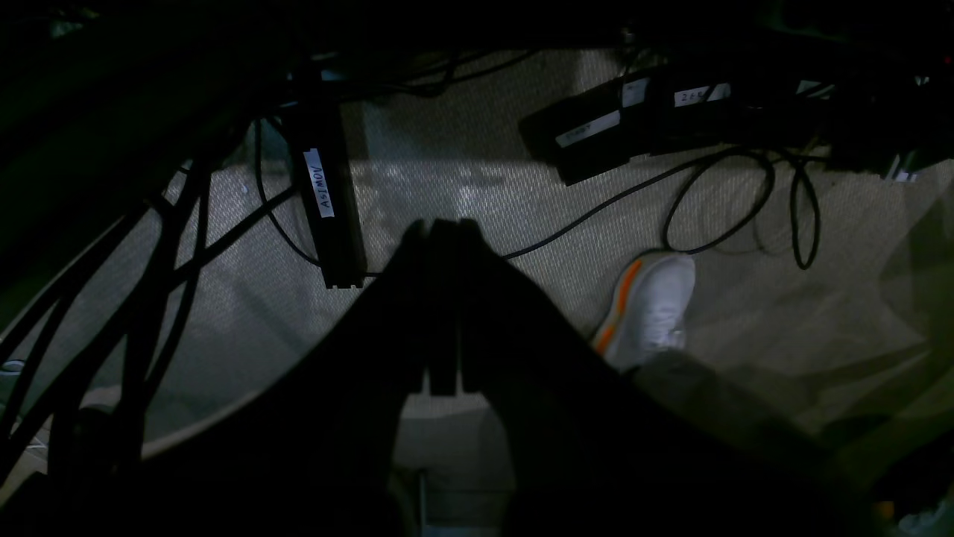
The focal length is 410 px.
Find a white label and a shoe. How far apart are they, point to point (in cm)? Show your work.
White label: pixel (319, 185), depth ≈ 49.2 cm
Shoe: pixel (664, 277), depth ≈ 65.1 cm
Difference in the image plane ≈ 50.4 cm
Depth difference = 65.1 - 49.2 = 15.9 cm
Distance = √(difference in the image plane² + depth difference²) = √(50.4² + 15.9²) = 52.8 cm
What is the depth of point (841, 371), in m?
0.851
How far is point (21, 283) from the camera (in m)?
0.125
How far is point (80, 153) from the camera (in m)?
0.146
